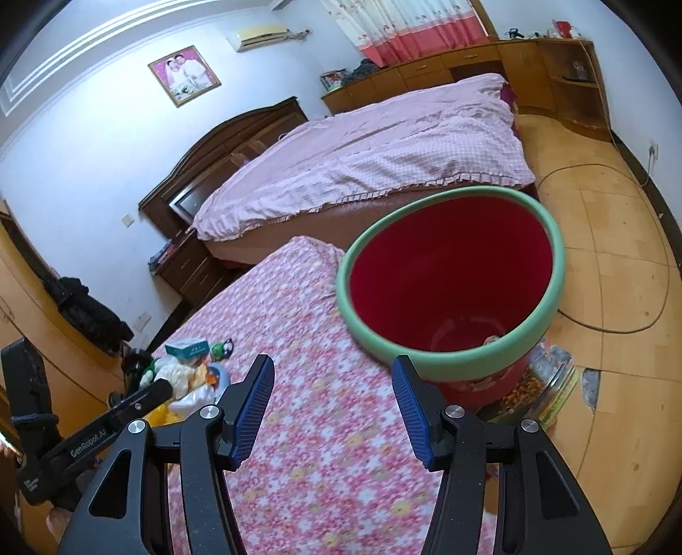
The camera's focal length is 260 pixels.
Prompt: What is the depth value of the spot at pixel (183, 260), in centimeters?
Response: Somewhere near 165.2 centimeters.

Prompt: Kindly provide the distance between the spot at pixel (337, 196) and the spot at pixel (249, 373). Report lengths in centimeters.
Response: About 79.0 centimeters.

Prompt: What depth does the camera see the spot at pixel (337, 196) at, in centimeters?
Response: Approximately 80.9 centimeters.

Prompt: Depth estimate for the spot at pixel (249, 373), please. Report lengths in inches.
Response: Maybe 3.8 inches.

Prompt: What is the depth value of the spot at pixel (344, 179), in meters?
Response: That's 0.807 meters.

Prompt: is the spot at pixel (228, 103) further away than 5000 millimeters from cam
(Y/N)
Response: N.

